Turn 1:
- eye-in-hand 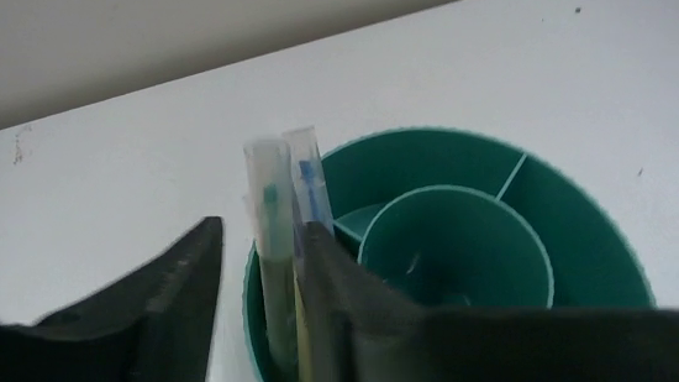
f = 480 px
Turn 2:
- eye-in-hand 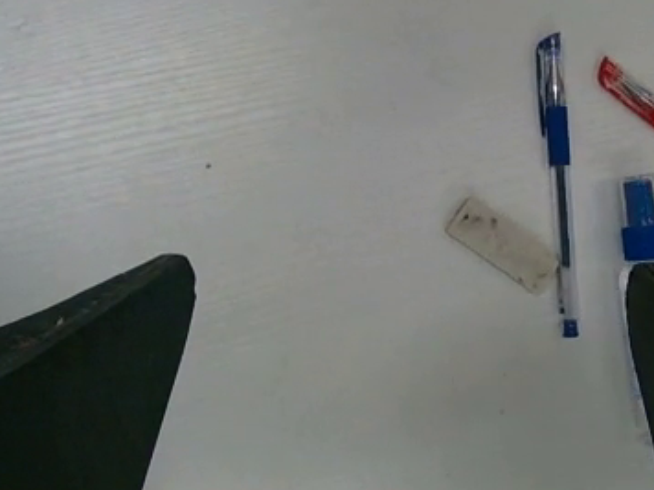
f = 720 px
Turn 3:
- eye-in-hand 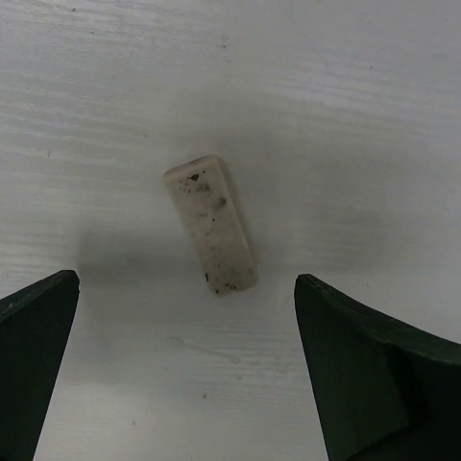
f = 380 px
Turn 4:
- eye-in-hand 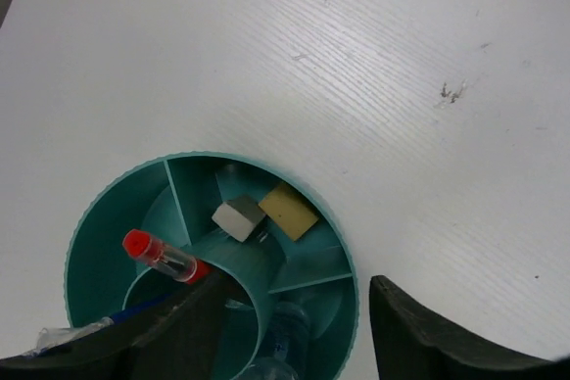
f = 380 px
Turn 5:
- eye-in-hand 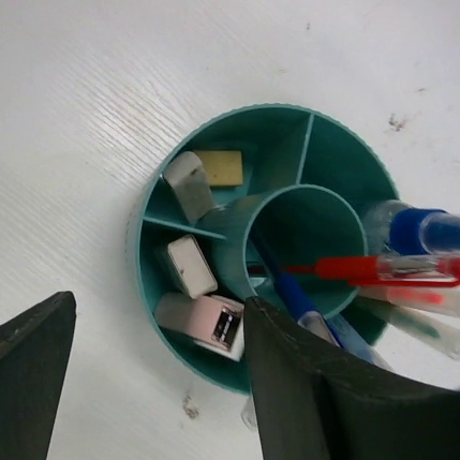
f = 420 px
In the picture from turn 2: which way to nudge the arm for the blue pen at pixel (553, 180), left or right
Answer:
right
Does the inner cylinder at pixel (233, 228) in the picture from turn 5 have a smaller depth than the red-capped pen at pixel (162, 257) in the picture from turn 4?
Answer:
nope
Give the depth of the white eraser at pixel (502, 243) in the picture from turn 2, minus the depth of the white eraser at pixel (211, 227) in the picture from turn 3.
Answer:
7.9 inches
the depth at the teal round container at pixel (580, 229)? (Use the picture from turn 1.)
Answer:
around 7.7 inches
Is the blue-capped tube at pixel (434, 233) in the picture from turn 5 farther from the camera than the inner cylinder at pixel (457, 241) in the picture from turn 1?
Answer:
nope
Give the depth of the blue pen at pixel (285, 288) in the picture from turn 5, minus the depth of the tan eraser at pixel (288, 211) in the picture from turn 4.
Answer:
-1.4 inches
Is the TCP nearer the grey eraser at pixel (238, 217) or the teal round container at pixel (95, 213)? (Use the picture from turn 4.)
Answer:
the grey eraser
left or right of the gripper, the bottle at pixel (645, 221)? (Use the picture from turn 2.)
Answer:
right
